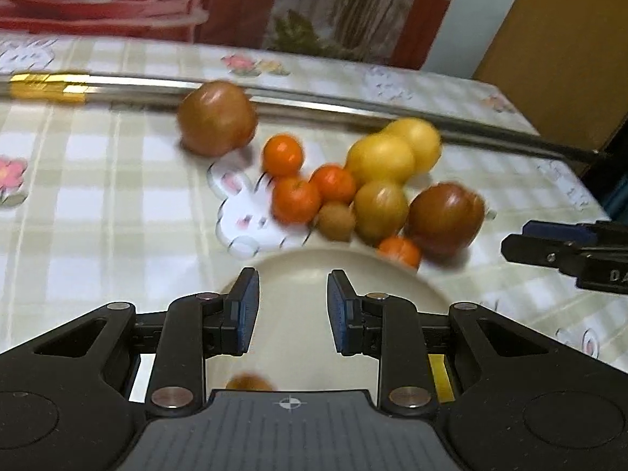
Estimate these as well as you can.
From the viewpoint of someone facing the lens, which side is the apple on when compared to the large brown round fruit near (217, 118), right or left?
Left
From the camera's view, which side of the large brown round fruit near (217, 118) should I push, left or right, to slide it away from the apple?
Right
